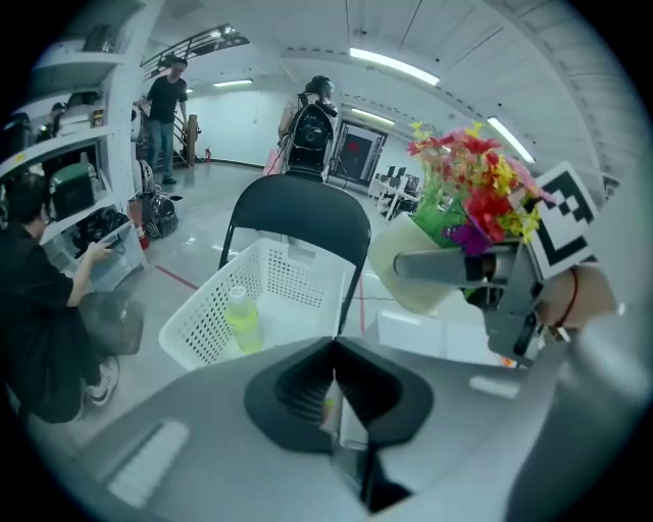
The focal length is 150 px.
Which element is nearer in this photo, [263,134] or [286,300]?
[286,300]

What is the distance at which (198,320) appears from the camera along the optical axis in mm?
223

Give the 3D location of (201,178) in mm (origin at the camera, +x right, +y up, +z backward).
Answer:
(-2767, 1752, -2454)

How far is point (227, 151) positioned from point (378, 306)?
17.011 feet

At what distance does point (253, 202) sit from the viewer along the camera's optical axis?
16.56 inches

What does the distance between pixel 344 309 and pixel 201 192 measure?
296.1 centimetres

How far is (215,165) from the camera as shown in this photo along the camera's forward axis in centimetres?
358.6

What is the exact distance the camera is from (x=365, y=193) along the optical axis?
219.13 inches

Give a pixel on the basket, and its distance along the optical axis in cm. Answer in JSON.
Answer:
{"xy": [204, 311], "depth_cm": 23.9}

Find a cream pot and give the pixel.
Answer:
[412, 296]

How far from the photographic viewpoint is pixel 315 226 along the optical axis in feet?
1.439

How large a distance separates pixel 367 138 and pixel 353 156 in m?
0.886

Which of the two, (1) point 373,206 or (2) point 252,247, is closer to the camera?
(2) point 252,247

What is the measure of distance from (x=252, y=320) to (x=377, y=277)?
1383 millimetres

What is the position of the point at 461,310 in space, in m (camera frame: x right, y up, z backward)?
(1.517, -0.579, -1.432)

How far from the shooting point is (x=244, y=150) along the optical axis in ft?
10.760

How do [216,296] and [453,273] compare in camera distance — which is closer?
[453,273]

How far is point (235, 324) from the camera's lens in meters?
0.245

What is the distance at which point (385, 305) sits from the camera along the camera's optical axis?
1.221 m
